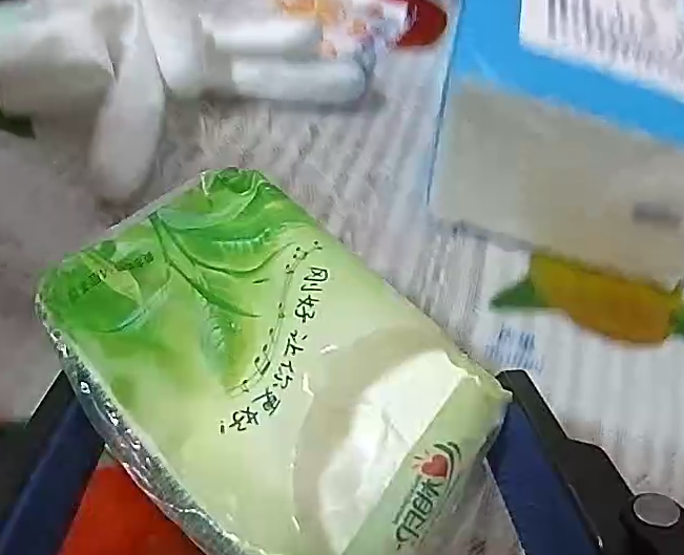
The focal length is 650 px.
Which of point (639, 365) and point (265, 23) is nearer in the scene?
point (639, 365)

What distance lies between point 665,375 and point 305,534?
5.05 inches

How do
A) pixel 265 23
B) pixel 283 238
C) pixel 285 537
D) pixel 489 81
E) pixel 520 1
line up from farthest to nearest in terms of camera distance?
1. pixel 265 23
2. pixel 520 1
3. pixel 489 81
4. pixel 283 238
5. pixel 285 537

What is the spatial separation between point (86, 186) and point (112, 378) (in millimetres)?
109

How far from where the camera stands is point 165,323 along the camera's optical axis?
105mm

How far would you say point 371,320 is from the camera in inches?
4.09

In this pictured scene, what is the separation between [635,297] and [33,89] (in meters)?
0.211

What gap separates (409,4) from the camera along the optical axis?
0.274 meters

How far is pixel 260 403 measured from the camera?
0.096m

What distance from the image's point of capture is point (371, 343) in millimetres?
101

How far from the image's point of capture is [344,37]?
0.253 metres

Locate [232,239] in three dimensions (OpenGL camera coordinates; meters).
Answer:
(-0.020, 0.007, -0.115)

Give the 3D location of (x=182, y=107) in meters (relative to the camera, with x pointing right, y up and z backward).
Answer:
(-0.056, 0.059, -0.216)

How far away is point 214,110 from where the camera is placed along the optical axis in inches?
8.56

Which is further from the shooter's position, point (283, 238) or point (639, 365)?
point (639, 365)

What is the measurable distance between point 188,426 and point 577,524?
0.188ft

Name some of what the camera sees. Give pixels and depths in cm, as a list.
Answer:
- green tissue pack [263, 389]: 9.8 cm

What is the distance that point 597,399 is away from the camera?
0.164m
